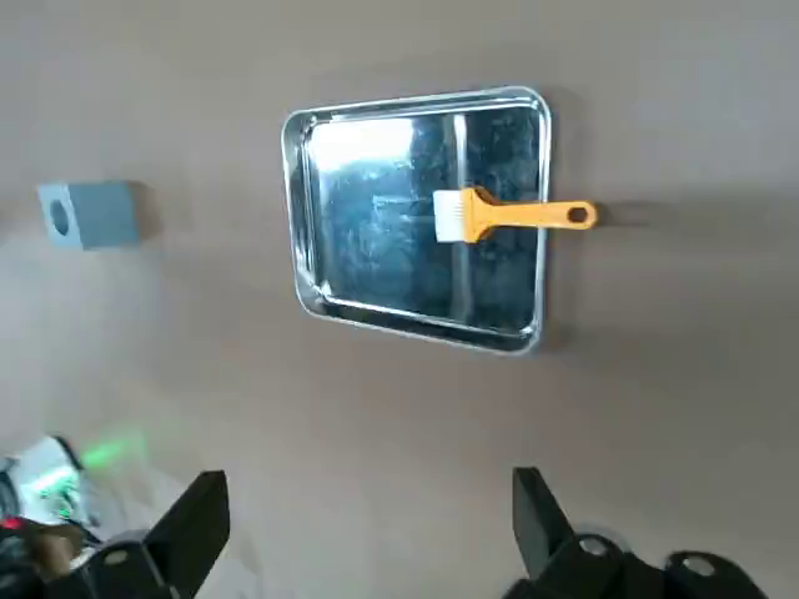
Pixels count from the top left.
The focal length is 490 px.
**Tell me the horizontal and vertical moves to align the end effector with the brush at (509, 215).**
Right: 3.6 inches and up: 3.7 inches.

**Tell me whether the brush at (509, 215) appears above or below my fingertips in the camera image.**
Above.

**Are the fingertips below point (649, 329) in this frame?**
Yes.

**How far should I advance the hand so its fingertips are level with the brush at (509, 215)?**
8.9 inches.

